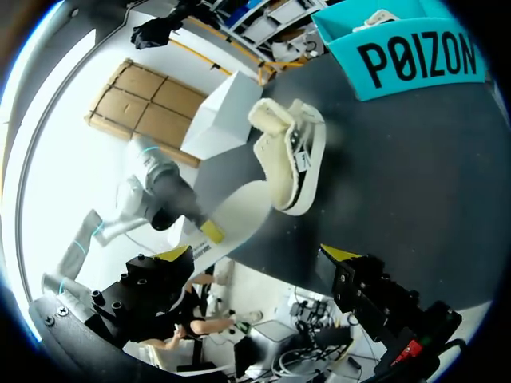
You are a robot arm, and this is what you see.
Up or down in the image: which way must the white open box located at (219, 120) move to reach the blue underside located at (240, 209)?
Down.
Measured from the camera, is the blue underside located at (240, 209) farther or closer than the white open box located at (219, 120)?
Closer.
In comparison to the cream fabric shoe located at (291, 155), how is the white open box located at (219, 120) placed relative to the camera: closer or farther?
Farther.
Does the cream fabric shoe located at (291, 155) measure under 56 mm across?
Nope.
